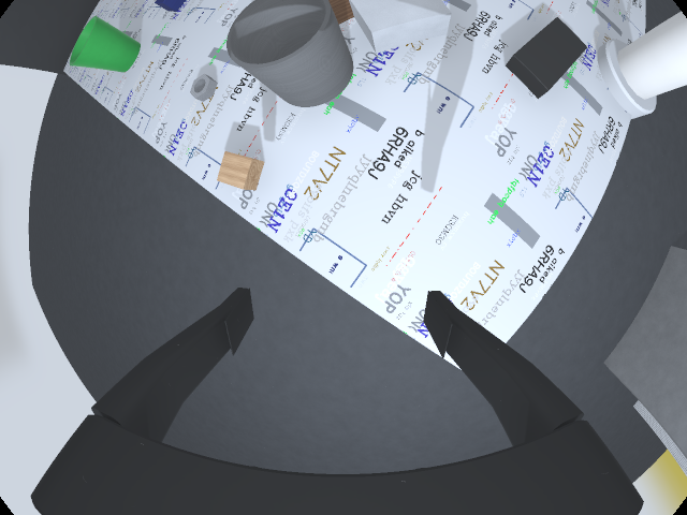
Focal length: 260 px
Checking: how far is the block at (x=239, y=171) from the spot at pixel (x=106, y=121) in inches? 77.9 inches
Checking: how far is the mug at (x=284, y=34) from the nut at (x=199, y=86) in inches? 4.5 inches
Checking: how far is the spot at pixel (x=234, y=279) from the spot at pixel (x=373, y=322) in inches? 23.6 inches
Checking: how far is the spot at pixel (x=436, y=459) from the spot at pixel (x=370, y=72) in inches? 61.9 inches
